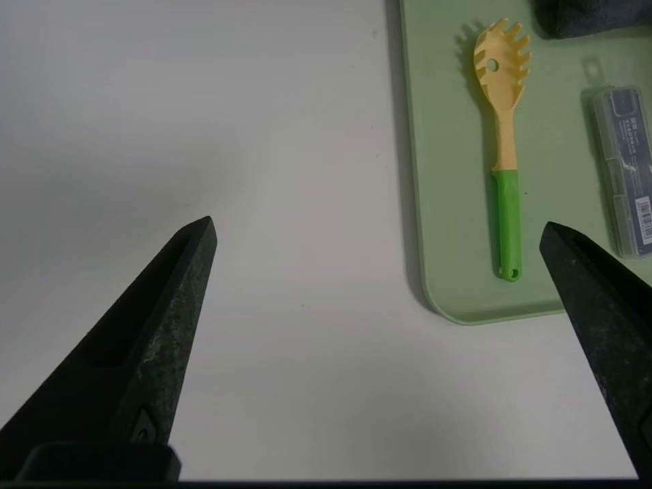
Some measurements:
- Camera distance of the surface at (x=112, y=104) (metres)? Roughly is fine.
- Approx. 0.26 m.
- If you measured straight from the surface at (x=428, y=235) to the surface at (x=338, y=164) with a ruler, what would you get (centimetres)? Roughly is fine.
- Approx. 8 cm.
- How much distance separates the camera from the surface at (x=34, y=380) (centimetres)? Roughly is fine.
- Approx. 25 cm.
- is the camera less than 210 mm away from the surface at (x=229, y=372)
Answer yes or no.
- No.
